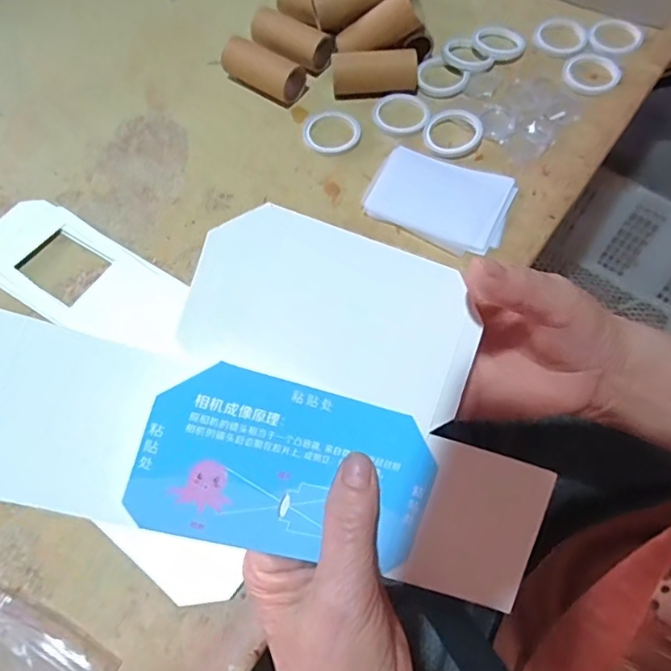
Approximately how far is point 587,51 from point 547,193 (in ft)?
0.56

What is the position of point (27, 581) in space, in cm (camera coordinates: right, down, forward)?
(-17.9, 14.3, 30.9)

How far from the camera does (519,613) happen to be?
1.304 feet

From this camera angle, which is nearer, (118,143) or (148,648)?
(148,648)

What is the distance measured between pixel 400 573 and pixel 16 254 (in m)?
0.36

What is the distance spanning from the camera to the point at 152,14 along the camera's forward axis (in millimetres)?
532

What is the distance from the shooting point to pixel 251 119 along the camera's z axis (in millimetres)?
468

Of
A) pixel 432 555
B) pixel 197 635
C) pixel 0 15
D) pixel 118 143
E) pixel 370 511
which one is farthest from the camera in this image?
pixel 0 15

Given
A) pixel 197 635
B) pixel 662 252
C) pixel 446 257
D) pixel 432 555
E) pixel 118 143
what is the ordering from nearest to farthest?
pixel 432 555, pixel 197 635, pixel 446 257, pixel 118 143, pixel 662 252

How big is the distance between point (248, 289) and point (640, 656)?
10.50 inches

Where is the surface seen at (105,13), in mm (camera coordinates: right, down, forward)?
(-233, -325, 538)

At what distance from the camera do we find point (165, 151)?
0.45m

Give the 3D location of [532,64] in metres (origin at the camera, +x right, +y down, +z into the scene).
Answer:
(0.177, -0.244, 0.479)

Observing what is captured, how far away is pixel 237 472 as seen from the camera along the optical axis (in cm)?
22.2

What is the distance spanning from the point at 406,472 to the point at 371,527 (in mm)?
34

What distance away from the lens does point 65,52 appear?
514 millimetres

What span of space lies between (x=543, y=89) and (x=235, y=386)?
401 millimetres

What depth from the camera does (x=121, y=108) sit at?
1.559 feet

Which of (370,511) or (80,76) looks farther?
(80,76)

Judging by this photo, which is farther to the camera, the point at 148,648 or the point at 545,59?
the point at 545,59

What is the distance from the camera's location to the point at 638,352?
0.27 meters

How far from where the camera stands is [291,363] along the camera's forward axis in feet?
0.75

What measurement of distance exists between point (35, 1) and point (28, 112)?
0.552ft
